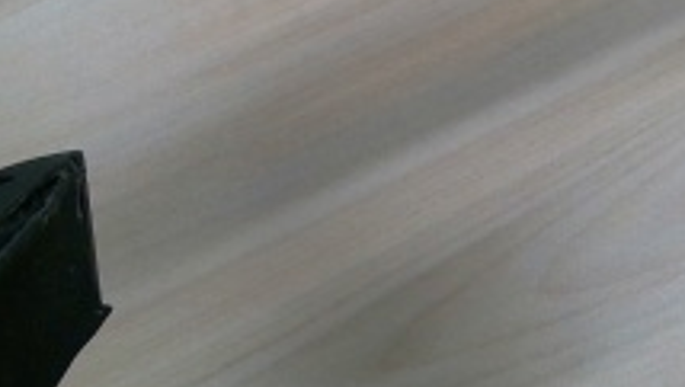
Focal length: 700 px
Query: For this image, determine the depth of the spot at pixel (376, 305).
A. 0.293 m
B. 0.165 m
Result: B. 0.165 m
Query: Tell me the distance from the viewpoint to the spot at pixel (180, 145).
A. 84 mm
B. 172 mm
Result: B. 172 mm
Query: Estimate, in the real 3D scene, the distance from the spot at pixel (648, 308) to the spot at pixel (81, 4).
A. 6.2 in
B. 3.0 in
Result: A. 6.2 in
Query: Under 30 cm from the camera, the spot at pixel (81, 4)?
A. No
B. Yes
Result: B. Yes
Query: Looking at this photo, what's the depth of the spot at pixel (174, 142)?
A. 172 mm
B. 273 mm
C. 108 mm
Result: A. 172 mm
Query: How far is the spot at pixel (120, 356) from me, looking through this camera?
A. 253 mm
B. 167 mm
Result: B. 167 mm
